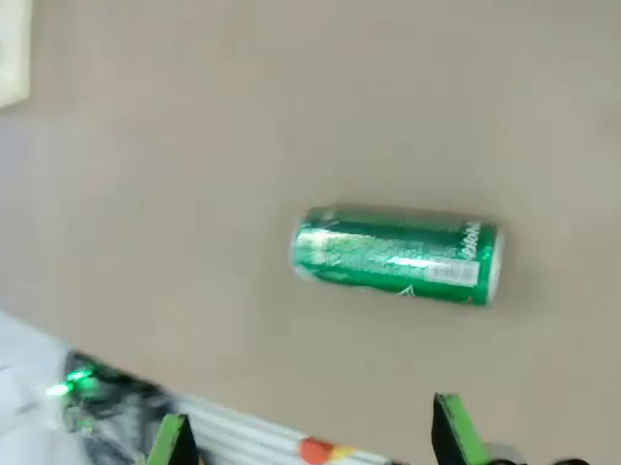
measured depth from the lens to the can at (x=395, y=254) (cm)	26.8
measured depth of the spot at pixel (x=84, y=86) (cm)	44.3
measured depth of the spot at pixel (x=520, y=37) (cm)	25.1
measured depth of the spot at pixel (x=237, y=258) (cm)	38.4
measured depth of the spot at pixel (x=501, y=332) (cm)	29.3
